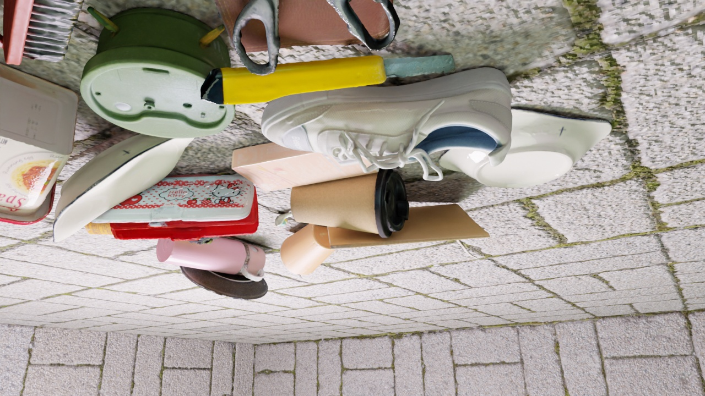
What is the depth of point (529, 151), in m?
0.581
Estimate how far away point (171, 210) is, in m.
0.608
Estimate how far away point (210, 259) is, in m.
0.892
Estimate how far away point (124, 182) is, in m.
0.528
